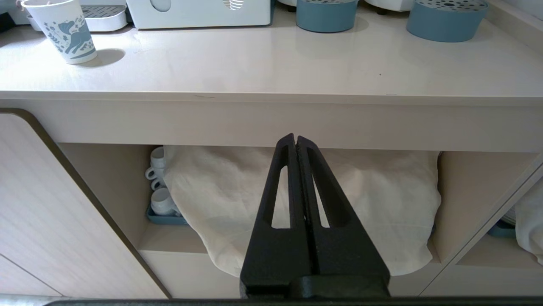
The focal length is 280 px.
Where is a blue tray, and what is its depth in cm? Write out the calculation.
Pixel: (164, 220)
Endpoints: (146, 212), (183, 225)
Size in pixels = √((183 - 146)² + (225 - 212)²) = 39 px
Actual size ≈ 11.0 cm
Depth = focal length × actual size / size in pixels = 280 × 11.0 / 39 = 79.0 cm
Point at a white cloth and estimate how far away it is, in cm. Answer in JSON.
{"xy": [215, 174], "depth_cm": 70.7}
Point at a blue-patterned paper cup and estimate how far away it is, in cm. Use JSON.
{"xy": [57, 14], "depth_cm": 40.9}
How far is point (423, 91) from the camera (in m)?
0.37
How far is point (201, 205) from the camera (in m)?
0.72
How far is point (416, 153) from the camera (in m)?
0.68
